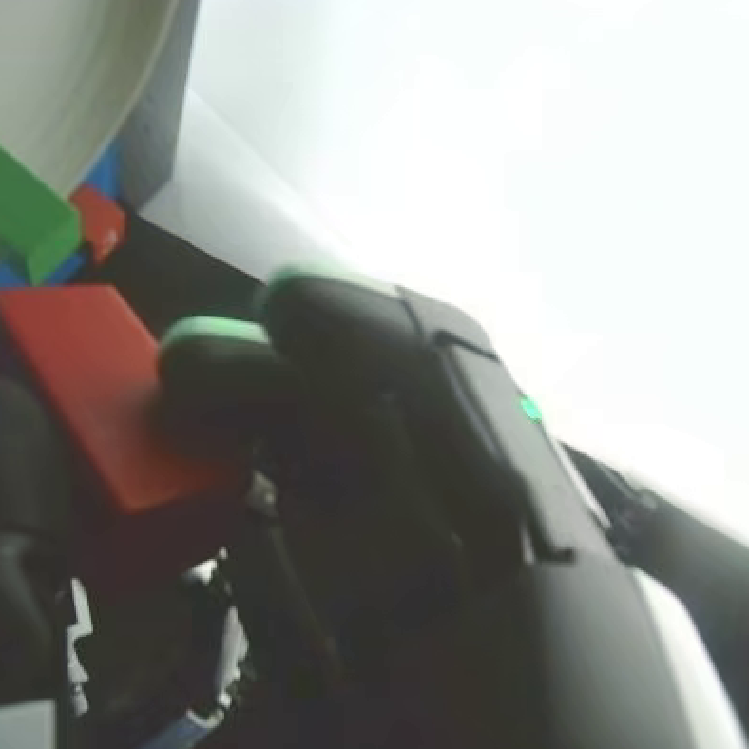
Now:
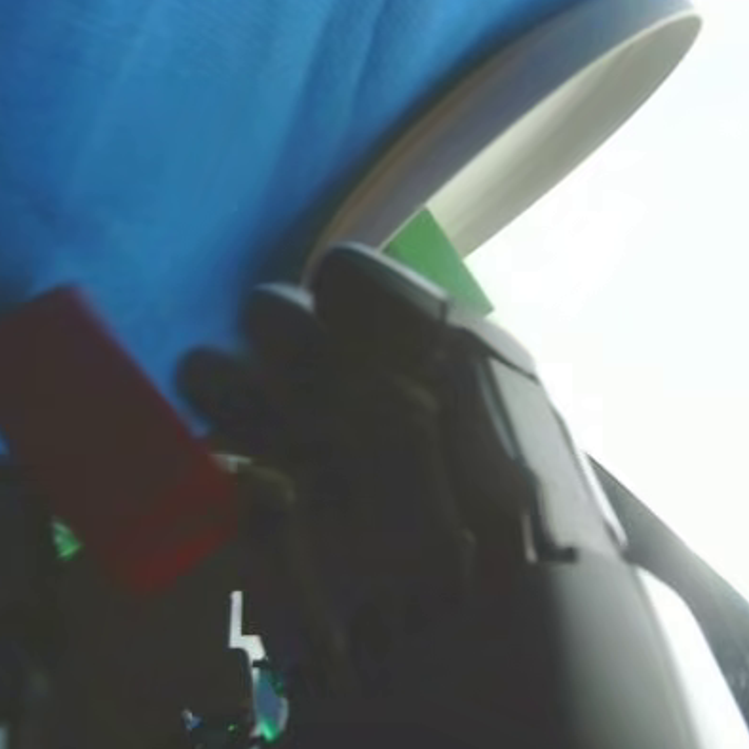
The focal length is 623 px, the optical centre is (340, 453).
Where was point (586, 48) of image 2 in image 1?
out of view
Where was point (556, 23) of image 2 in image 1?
out of view
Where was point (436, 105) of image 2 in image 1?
out of view
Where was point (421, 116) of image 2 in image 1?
out of view
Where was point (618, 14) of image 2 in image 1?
out of view
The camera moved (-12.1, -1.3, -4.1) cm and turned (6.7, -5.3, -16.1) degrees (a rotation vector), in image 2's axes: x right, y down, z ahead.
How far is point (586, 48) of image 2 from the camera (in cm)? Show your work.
In image 1: out of view, so can't triangulate
Depth: about 17.3 cm
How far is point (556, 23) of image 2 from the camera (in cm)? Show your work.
In image 1: out of view, so can't triangulate
Depth: about 17.8 cm
